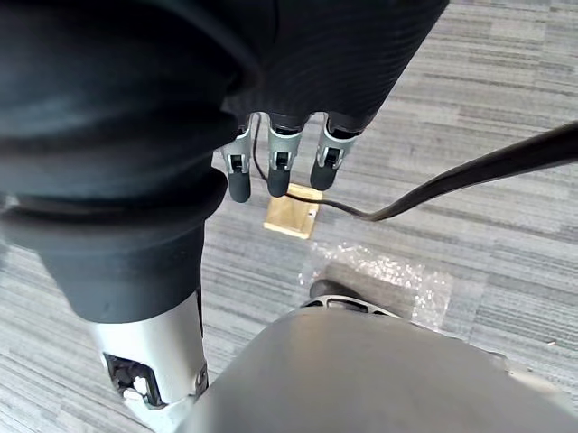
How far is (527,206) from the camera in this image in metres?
0.518

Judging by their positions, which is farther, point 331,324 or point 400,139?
point 400,139

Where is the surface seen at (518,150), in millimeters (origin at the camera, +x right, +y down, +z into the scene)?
(39, -13, 45)

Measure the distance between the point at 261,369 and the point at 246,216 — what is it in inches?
21.78

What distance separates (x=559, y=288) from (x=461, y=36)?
52.7 centimetres

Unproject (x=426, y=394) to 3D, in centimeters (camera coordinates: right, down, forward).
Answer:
(5.8, 6.7, 11.0)

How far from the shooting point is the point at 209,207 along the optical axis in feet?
0.187

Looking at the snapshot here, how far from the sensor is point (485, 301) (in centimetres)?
52.1

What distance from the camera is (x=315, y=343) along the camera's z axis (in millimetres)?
133

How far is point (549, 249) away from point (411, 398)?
0.599m

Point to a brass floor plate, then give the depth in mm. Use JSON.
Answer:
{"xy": [291, 216], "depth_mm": 602}

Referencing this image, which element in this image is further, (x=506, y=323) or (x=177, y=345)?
(x=506, y=323)

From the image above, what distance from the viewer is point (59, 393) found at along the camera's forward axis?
0.727 metres

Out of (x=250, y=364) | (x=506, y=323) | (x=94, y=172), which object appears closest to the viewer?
(x=94, y=172)

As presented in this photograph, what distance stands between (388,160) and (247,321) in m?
0.466

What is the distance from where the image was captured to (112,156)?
39 mm

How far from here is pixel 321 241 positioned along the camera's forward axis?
0.598m

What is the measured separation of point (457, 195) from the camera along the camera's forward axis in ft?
1.791
